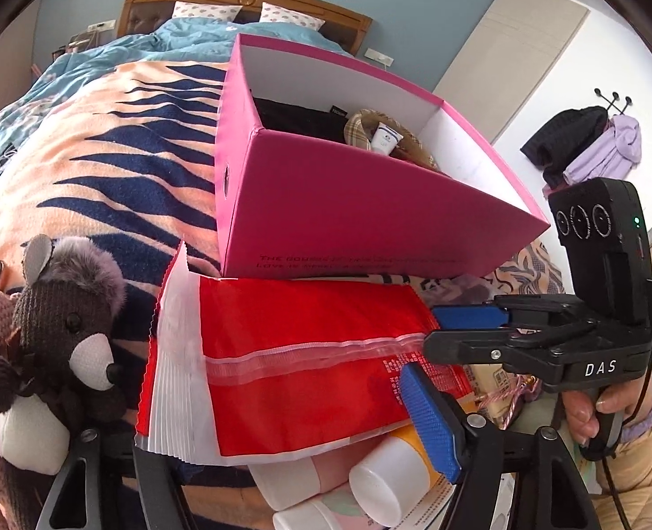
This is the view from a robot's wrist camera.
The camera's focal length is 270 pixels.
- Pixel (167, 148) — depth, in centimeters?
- 20.7 centimeters.
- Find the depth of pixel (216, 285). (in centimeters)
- 13.8 centimeters.
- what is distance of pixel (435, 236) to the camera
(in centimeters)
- 17.2 centimeters.
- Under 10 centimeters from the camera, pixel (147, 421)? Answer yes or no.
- Yes.
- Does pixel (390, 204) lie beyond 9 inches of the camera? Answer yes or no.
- No.
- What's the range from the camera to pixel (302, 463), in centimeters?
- 9.3 centimeters.
